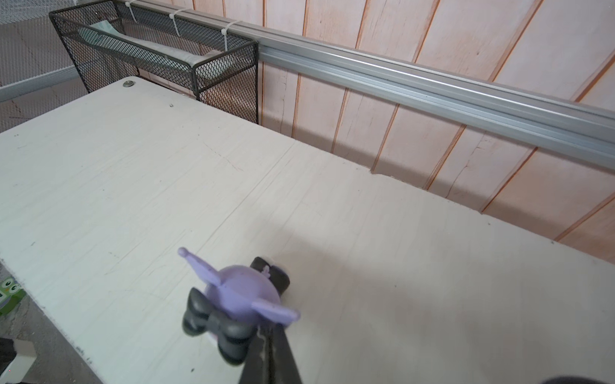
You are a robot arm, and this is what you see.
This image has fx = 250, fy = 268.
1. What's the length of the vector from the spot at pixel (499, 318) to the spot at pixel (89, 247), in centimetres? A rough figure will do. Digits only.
24
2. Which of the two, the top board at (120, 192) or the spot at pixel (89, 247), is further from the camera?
top board at (120, 192)
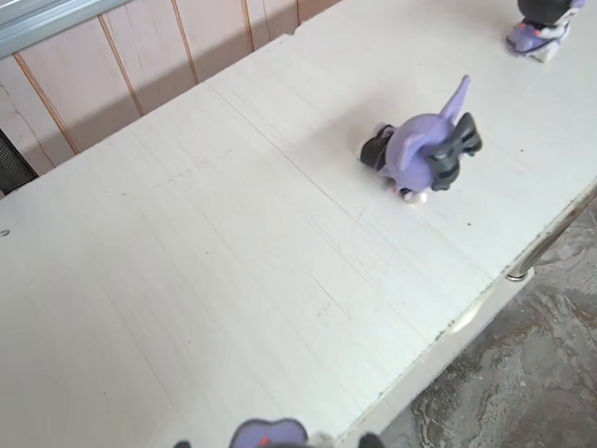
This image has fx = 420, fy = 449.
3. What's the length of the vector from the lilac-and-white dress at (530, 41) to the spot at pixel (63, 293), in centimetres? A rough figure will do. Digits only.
29
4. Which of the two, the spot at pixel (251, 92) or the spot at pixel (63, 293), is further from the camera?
spot at pixel (251, 92)
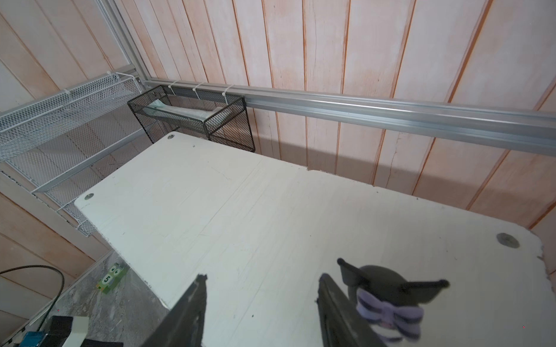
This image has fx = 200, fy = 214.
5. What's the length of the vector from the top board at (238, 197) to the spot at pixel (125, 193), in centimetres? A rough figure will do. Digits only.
18
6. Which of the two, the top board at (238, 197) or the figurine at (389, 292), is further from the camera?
top board
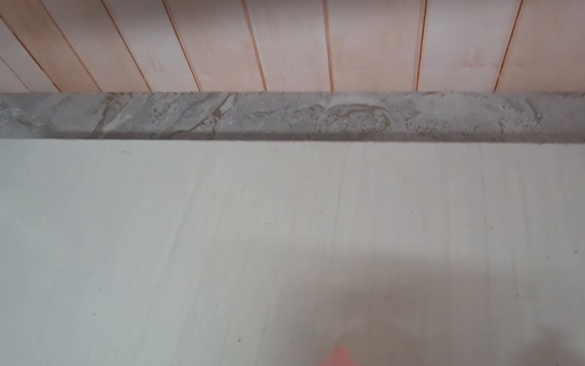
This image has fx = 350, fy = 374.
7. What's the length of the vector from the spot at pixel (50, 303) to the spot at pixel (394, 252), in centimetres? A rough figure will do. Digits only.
18
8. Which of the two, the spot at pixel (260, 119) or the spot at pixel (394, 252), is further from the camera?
spot at pixel (260, 119)
